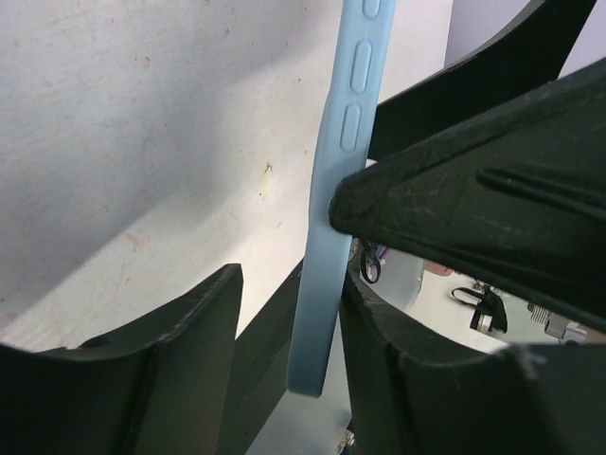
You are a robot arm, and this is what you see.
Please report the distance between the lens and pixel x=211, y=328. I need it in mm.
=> Roughly 104 mm
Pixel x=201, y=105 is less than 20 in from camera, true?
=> Yes
